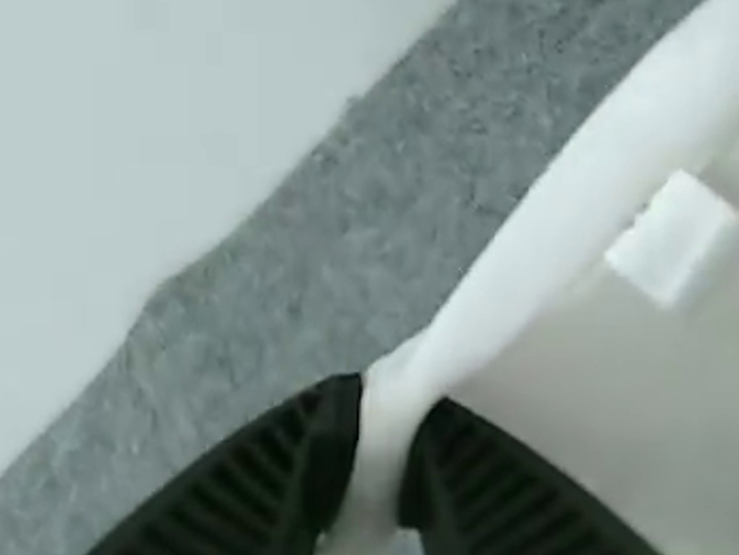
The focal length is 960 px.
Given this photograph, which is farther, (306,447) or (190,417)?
(190,417)

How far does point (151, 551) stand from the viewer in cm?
9.7

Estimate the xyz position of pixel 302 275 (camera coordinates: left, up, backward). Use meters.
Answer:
(0.024, 0.001, -0.352)

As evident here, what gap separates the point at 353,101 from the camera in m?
0.364

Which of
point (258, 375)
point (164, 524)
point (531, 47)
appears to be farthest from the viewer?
point (258, 375)

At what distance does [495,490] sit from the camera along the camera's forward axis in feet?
0.354

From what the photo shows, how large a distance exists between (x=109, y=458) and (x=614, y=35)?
248mm

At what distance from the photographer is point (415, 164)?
0.335 metres

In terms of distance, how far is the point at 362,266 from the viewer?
0.336 m

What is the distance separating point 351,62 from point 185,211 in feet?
0.287

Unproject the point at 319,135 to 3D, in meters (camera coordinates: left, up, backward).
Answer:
(0.019, 0.055, -0.369)

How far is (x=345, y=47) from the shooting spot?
35.0 centimetres

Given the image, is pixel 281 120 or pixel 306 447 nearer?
pixel 306 447

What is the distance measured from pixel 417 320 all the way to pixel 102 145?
127 mm

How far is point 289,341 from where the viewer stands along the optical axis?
0.345m

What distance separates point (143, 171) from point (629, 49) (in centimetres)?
17.8

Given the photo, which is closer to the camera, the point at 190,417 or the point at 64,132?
the point at 64,132

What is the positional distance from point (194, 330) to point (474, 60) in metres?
0.150

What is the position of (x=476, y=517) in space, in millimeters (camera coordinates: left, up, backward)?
(-12, -26, -104)

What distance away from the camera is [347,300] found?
33.5 cm

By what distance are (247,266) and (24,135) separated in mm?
93

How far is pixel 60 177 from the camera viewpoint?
341 millimetres

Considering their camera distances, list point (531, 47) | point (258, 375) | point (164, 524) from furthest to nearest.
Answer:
point (258, 375), point (531, 47), point (164, 524)
